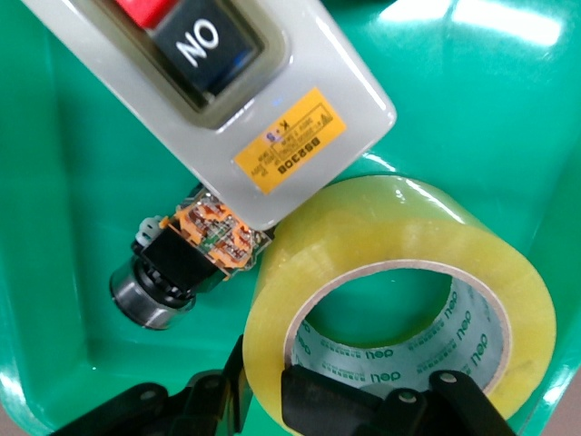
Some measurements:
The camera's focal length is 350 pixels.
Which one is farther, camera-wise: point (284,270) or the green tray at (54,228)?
green tray at (54,228)
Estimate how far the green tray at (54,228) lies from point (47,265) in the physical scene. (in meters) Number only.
0.017
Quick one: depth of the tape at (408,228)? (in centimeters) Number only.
10.5
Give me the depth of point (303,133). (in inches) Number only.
3.8
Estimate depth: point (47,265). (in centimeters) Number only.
15.3
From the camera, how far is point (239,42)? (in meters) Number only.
0.086
